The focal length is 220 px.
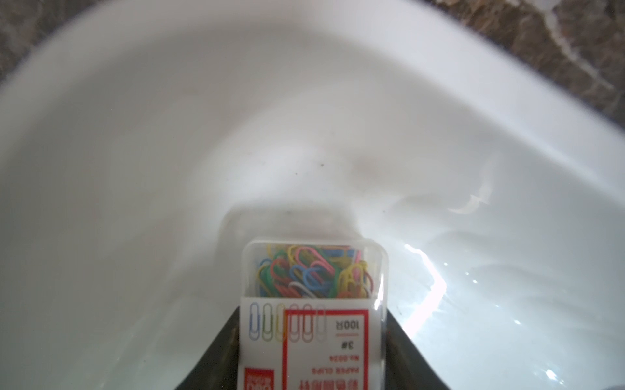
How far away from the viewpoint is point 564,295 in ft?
0.30

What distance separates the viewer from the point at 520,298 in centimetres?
9.2

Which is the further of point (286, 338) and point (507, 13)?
point (507, 13)

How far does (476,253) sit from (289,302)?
8.0cm

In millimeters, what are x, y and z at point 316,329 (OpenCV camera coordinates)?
(2, 42, 72)

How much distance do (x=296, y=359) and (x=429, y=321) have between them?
0.202 feet

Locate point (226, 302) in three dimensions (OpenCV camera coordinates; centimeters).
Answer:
(-3.8, 4.6, 9.9)

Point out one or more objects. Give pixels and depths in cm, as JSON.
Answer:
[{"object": "label", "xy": [324, 340], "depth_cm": 7.2}]

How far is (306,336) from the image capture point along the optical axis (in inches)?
2.84

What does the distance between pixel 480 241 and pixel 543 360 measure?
56 millimetres

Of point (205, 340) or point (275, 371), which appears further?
point (205, 340)

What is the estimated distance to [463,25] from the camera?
9.7 cm

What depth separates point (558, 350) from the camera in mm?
93

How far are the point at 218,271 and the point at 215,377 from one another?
0.04 metres

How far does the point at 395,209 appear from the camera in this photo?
9.3 cm

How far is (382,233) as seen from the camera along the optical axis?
0.311 ft

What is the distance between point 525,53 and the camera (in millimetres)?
97
